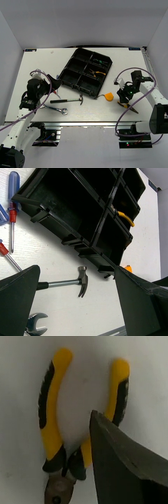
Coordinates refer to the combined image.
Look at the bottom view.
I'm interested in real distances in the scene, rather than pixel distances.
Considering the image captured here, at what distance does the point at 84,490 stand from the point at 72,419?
65mm

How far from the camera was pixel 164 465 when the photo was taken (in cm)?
8.8

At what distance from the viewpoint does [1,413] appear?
0.734ft

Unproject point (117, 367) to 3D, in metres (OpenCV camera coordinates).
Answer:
(0.021, -0.033, 0.193)

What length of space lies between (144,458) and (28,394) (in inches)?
5.44

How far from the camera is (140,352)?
0.637 feet

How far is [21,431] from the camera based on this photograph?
230 mm

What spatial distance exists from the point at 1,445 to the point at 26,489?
0.045 m

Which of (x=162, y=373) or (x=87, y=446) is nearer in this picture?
(x=162, y=373)

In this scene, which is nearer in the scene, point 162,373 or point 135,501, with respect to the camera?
point 135,501

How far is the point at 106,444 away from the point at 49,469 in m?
0.126

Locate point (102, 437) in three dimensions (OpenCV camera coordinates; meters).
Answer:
(0.007, 0.007, 0.119)

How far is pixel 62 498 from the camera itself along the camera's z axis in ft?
0.799

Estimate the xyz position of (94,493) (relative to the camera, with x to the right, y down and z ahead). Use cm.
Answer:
(0.7, 5.8, 25.0)

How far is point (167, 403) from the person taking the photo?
20.9 cm

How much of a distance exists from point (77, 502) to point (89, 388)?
0.102 m

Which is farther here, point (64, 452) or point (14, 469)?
point (14, 469)

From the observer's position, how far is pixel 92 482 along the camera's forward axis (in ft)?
0.805

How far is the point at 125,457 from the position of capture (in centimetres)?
9.2

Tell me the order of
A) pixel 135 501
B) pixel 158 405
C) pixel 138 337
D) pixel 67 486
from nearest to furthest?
pixel 135 501 < pixel 138 337 < pixel 158 405 < pixel 67 486

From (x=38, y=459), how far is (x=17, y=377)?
7.0cm

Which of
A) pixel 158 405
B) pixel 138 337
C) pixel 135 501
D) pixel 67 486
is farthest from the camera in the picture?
pixel 67 486

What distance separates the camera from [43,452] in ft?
0.776
